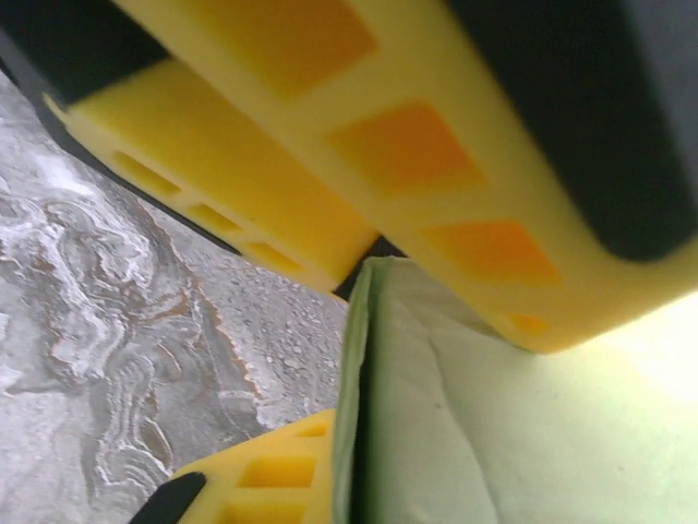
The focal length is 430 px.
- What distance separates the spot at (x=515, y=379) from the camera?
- ~2.4 inches
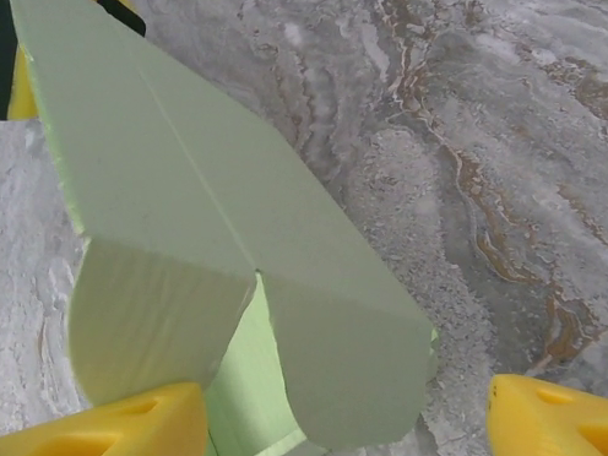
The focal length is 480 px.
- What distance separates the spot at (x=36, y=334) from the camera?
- ~11.1 inches
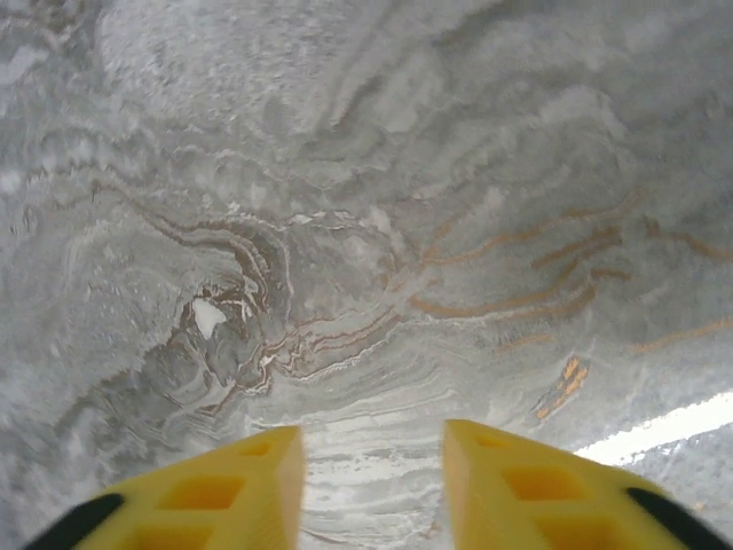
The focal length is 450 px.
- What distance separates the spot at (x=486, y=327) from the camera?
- ~5.1 inches
